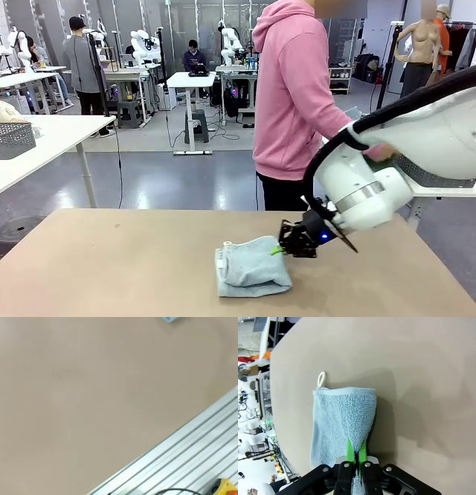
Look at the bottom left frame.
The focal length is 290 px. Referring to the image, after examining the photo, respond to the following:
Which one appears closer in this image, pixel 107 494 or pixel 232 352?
pixel 232 352

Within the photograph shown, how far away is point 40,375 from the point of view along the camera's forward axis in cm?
64.6

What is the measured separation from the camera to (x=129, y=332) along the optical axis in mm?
671

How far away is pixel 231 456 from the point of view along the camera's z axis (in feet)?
2.634

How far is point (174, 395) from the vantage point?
66.4 cm

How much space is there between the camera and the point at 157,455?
78.4 centimetres

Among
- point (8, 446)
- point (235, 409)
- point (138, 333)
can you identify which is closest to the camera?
point (8, 446)

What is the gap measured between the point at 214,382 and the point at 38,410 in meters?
0.416

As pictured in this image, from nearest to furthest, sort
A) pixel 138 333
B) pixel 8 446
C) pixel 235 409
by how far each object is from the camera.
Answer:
pixel 8 446 → pixel 138 333 → pixel 235 409

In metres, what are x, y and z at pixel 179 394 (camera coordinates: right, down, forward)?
(0.139, -0.029, 0.665)

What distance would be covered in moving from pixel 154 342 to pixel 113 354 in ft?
0.335

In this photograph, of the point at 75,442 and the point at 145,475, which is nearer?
the point at 75,442

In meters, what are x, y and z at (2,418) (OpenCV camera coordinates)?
(-0.264, 0.022, 0.630)

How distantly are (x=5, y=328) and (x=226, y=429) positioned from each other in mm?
654

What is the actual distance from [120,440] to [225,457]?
34.9 cm

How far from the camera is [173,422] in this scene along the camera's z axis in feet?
2.157

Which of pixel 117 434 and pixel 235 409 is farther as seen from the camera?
pixel 235 409

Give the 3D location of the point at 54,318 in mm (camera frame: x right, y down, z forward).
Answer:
(-152, -211, 662)

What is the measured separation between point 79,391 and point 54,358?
0.095m

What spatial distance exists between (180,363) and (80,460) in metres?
0.320

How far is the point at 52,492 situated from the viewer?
62.1 centimetres

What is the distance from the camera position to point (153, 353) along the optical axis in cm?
67.0

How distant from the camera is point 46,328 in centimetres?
65.9
